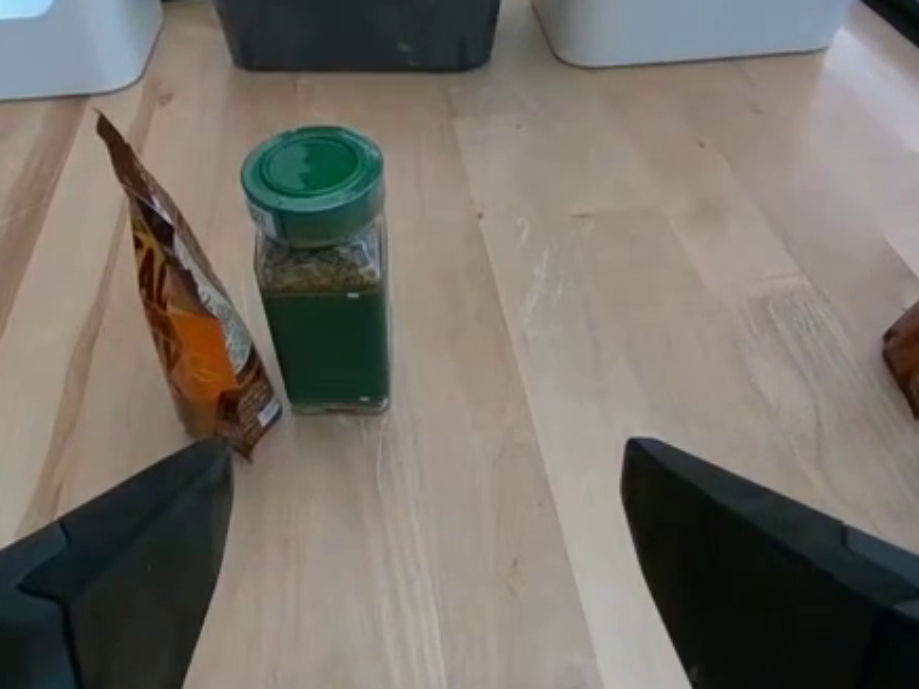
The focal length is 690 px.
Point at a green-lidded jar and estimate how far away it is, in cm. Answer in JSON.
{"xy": [315, 270], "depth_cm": 21.9}
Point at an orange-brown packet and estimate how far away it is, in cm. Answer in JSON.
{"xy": [188, 323], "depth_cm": 21.3}
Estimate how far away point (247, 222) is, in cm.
36.4
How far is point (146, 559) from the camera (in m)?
0.074
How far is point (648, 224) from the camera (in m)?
0.342
